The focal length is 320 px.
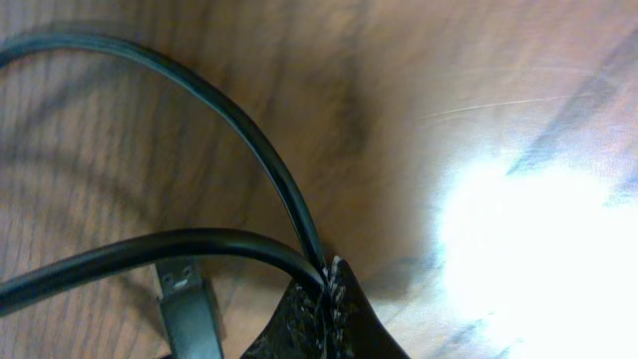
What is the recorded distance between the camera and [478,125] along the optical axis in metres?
0.083

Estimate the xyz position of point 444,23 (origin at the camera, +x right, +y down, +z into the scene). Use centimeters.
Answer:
(3.1, -3.8, 7.8)

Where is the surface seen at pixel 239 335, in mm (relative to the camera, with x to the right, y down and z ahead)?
(-26, 54, 111)

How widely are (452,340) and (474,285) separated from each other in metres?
0.020

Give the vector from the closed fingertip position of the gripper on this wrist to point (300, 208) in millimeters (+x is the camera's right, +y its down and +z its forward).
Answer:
(-4, -26, -5)

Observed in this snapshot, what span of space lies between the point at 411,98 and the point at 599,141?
0.047 metres

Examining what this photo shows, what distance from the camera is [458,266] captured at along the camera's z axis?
0.093 m

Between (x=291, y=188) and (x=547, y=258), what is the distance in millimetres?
73

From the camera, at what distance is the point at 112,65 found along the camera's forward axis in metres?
0.093

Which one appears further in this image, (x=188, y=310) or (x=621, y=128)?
(x=188, y=310)

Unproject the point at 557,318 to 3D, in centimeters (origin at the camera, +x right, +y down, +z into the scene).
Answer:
(7.0, 4.1, 9.2)

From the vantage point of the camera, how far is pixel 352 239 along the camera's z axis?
0.312 ft

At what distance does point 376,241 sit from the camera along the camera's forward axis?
94 millimetres

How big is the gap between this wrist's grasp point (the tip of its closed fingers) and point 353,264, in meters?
0.015

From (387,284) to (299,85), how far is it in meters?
0.064

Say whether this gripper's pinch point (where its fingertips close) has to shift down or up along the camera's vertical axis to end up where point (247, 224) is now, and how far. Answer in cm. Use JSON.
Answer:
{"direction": "up", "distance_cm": 2.1}

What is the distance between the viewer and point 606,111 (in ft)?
0.254

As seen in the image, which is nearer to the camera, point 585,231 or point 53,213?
point 585,231

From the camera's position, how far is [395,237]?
93 mm

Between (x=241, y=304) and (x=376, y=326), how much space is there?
61mm

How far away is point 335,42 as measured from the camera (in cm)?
8.3

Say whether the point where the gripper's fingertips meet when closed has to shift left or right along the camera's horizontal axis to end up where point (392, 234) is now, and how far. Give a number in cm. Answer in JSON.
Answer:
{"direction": "right", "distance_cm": 2.2}

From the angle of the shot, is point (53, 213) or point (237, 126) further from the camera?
point (53, 213)

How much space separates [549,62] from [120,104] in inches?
4.57

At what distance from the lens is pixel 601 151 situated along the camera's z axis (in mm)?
80
